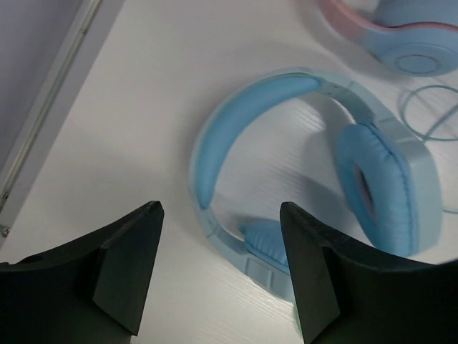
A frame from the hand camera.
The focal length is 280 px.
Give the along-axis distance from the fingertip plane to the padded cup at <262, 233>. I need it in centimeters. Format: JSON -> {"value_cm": 2.9}
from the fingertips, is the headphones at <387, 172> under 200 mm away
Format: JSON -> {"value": true}
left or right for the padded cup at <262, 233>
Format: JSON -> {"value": "right"}
